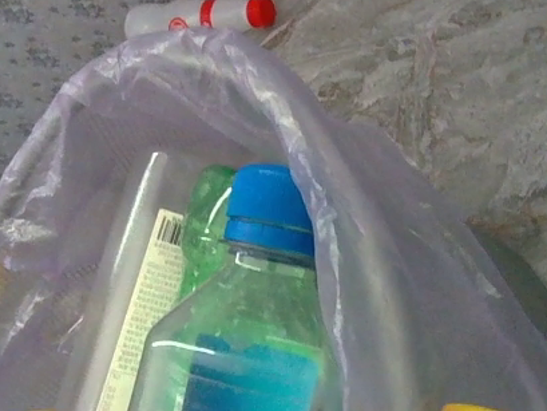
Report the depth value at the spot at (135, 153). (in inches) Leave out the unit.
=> 9.0
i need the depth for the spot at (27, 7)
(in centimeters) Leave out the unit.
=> 63.7
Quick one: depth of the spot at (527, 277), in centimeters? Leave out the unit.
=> 35.6
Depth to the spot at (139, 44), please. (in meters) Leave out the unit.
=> 0.179
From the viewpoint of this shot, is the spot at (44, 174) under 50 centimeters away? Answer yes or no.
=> yes
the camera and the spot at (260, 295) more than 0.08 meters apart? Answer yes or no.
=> yes
